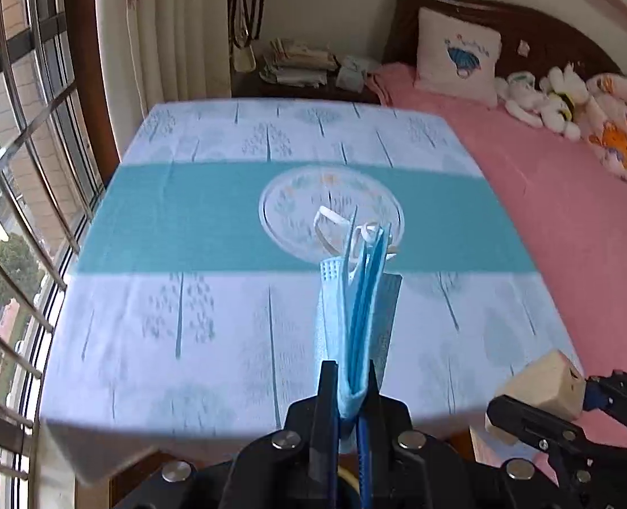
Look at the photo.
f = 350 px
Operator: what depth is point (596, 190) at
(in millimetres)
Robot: That's 979 millimetres.
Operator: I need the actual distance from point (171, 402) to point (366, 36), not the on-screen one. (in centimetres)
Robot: I'd say 158.9 centimetres.
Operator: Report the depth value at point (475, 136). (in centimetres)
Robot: It's about 100.9 centimetres away.
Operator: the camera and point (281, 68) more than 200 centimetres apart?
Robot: no
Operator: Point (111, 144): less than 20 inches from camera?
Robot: no
